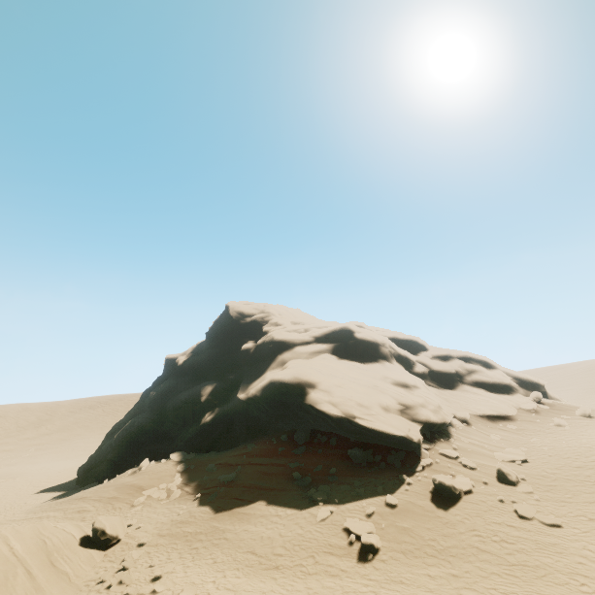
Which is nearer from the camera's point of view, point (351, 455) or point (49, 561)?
point (49, 561)

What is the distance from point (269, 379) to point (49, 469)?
175ft

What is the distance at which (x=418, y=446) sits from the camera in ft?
63.9

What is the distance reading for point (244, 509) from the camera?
1750 centimetres

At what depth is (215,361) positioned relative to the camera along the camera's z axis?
39.2 meters

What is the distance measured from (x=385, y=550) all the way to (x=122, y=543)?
13.8 metres

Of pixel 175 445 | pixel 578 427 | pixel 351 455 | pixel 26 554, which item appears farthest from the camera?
pixel 175 445

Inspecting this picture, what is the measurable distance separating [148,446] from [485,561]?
31.6 metres

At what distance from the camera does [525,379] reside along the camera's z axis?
34.9 m

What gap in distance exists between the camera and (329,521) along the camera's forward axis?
1492 cm

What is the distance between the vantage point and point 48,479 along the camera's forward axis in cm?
4175

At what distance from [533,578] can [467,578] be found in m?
2.11

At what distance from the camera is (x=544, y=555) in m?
11.5

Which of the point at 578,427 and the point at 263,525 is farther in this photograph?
the point at 578,427

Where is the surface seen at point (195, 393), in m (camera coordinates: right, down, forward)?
(-11.22, 11.01, 34.19)

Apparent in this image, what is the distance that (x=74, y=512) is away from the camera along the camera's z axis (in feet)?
70.8

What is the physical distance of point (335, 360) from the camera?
29.3 metres

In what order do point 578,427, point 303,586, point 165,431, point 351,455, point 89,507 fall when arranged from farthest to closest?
point 165,431
point 578,427
point 89,507
point 351,455
point 303,586

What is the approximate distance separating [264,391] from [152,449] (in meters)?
15.6

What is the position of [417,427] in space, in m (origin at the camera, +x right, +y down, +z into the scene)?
(8.19, 9.12, 20.95)

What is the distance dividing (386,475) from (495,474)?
6.29 m

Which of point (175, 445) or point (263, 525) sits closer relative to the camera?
point (263, 525)

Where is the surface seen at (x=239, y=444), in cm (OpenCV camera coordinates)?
(-516, 1334, 2744)
